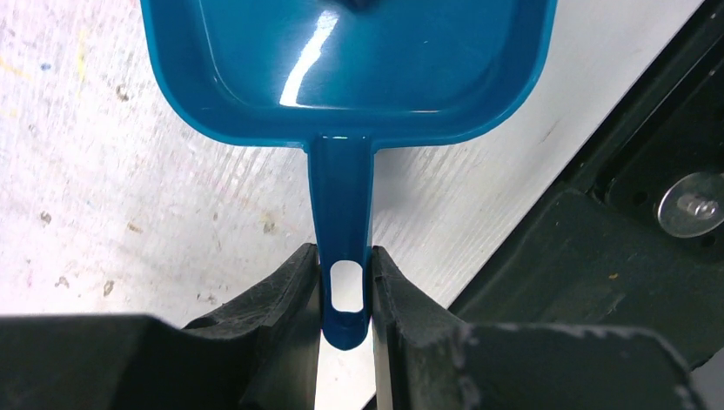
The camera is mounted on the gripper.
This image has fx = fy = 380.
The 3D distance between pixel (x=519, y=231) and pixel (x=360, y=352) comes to 105 mm.
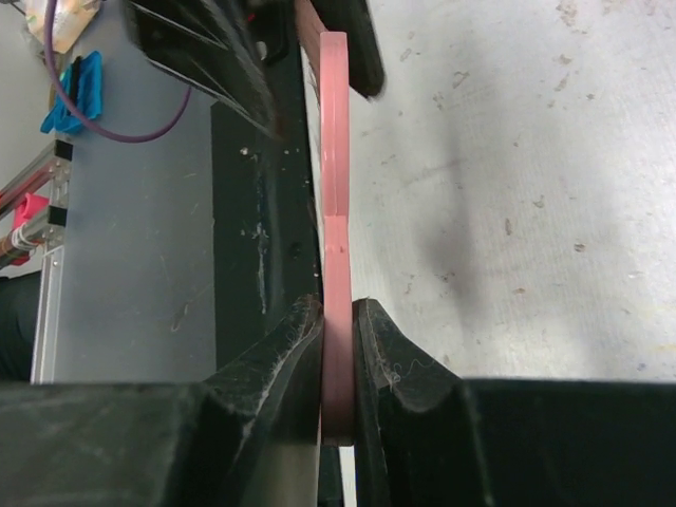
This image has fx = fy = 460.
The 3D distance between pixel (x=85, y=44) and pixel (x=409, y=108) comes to 784 mm.
